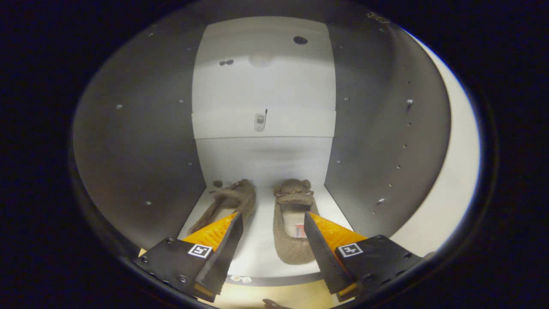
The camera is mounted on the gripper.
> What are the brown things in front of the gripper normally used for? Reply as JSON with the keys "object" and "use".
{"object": "shoes", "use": "worn on the feet"}
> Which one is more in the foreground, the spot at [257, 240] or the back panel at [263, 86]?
the spot at [257, 240]
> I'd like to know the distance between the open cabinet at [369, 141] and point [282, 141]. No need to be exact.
190 millimeters
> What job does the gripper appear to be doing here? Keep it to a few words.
Handling a pair of shoes
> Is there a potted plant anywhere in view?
No, there isn't one.
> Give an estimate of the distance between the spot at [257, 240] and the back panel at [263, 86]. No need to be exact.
353 millimeters
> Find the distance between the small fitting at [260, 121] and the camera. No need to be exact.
300 millimeters
